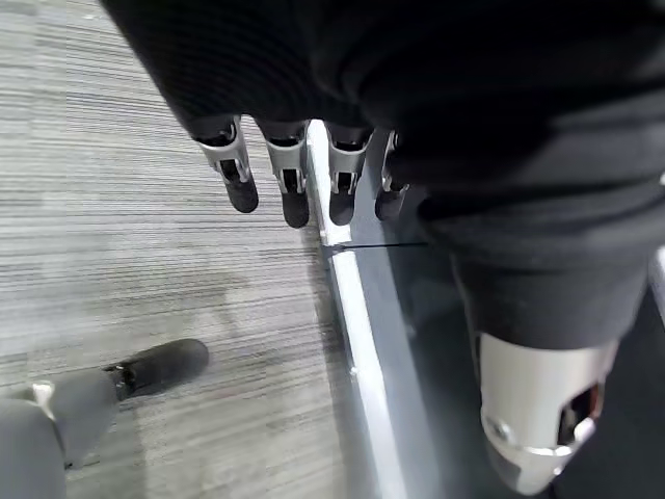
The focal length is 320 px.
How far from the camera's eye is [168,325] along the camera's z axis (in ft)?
1.62

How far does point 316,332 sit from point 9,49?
2.136 ft

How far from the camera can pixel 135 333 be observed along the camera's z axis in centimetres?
47.6

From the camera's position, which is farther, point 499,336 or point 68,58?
point 68,58

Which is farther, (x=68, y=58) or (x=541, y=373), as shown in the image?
(x=68, y=58)

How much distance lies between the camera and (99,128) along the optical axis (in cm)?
51.3

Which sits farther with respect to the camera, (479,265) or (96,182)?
(96,182)

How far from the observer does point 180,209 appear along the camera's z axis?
0.54m

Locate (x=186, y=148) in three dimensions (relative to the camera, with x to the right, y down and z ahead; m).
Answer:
(-0.263, -0.206, 0.561)

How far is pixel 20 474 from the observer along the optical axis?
156 millimetres

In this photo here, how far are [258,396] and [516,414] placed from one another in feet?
1.65

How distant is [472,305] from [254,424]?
0.52 meters

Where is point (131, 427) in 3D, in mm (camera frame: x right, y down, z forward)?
(-288, 221, 451)

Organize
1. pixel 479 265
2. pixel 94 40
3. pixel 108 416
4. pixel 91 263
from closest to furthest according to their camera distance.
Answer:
pixel 479 265 < pixel 108 416 < pixel 91 263 < pixel 94 40

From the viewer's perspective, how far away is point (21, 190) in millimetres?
457

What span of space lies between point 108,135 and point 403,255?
0.51m

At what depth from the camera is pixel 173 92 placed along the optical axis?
2.90 inches

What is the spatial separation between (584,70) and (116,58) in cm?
72.3

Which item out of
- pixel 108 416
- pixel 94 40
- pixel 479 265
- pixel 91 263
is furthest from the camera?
pixel 94 40

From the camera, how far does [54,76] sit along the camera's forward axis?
502 mm

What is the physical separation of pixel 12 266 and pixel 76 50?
14.18 inches

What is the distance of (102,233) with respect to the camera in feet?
1.59

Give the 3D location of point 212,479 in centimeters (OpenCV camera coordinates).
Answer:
(-18.3, 30.4, 46.9)
